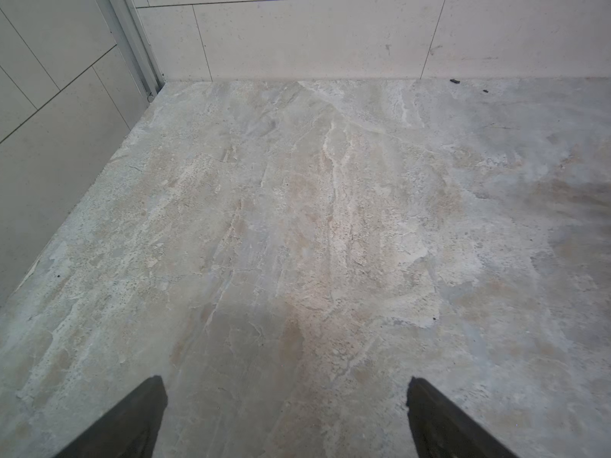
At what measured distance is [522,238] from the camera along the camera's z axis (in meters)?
0.20

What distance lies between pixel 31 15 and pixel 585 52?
1.982ft

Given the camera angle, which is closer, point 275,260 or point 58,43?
point 275,260

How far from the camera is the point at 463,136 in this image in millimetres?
276

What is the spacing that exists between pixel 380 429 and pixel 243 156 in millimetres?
239

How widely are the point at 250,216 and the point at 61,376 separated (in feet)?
0.53

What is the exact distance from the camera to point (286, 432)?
0.441ft

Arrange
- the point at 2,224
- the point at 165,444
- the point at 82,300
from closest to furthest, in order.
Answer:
1. the point at 165,444
2. the point at 82,300
3. the point at 2,224

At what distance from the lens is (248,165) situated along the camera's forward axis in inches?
10.14

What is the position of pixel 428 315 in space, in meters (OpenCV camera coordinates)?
(0.079, 0.053, 0.171)

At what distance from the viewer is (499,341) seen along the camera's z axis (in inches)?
6.38

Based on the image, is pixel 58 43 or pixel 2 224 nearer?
pixel 2 224

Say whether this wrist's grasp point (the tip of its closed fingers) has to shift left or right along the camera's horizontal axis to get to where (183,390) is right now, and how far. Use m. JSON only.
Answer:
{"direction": "left", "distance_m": 0.065}

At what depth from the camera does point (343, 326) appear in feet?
0.55

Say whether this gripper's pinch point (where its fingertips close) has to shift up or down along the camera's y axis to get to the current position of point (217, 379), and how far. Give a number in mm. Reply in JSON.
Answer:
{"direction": "down", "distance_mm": 31}

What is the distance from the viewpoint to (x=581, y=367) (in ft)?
0.51

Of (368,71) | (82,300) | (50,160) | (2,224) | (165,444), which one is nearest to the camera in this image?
(165,444)

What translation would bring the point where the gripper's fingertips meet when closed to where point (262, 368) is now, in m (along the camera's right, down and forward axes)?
(-0.019, 0.025, 0.061)

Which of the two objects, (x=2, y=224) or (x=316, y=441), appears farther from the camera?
(x=2, y=224)

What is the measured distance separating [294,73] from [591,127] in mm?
331

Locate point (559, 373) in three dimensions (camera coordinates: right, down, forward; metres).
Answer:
(0.142, 0.076, 0.152)

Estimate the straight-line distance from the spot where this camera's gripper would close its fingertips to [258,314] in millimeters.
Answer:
84

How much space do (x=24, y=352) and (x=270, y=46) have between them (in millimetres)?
394

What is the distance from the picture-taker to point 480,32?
333 mm

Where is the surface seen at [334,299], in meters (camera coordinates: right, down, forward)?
(0.019, 0.046, 0.177)

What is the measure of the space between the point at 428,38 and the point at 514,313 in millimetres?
318

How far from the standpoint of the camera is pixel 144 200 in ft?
0.77
